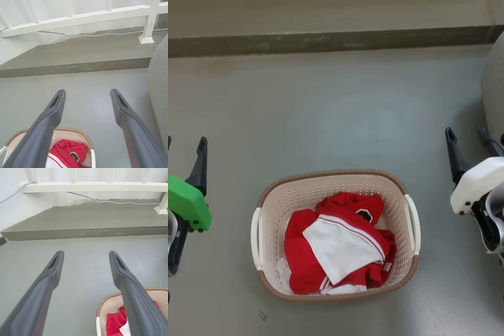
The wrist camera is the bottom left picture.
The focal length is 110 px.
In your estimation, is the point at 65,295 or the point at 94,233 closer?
the point at 65,295

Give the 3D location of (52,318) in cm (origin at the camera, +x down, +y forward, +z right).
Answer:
(25.9, 44.2, -12.2)

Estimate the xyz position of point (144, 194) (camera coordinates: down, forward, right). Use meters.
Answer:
(-0.466, 0.901, 0.494)

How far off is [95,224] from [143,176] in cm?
57.3

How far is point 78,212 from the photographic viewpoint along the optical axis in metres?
0.762

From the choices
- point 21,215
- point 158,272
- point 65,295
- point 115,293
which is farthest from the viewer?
point 21,215

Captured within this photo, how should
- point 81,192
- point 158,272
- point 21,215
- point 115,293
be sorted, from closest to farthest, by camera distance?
point 115,293 < point 158,272 < point 21,215 < point 81,192

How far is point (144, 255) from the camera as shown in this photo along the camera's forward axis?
0.639 metres

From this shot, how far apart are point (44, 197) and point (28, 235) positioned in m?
0.264

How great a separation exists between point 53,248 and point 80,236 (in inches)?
6.96

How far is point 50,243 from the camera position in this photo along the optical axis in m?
0.681

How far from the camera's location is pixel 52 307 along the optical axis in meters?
0.465

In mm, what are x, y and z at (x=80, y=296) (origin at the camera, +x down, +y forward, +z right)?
(193, 496, -14)

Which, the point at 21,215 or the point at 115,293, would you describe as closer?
the point at 115,293

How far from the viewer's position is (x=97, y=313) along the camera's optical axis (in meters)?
0.325

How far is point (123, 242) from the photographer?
69.8 centimetres

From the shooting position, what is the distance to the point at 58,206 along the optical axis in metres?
0.799

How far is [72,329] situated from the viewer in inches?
16.61

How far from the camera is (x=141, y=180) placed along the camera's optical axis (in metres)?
0.840

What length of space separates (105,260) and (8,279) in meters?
0.492

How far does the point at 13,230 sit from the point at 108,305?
61.9cm

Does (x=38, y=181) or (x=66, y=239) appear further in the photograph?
(x=66, y=239)

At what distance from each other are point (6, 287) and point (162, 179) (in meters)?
1.276
